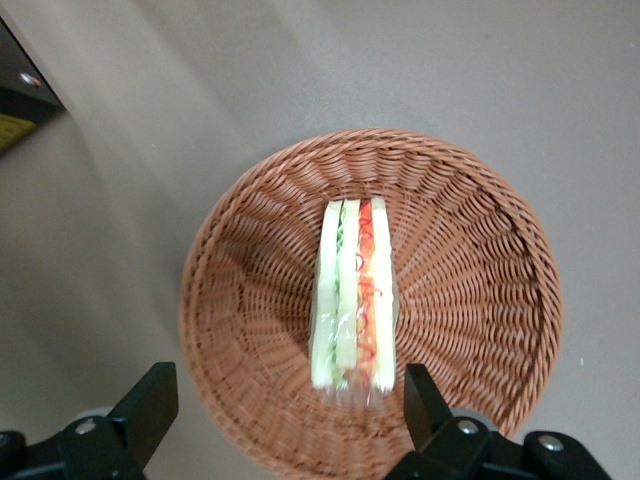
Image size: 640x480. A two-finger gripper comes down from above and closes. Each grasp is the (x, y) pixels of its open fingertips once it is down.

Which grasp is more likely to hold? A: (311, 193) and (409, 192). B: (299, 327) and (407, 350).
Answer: B

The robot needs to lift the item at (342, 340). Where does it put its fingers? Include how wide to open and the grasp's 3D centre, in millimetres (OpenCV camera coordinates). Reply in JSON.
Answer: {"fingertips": [[294, 340], [412, 328]], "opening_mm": 76, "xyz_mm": [20, 58, 249]}

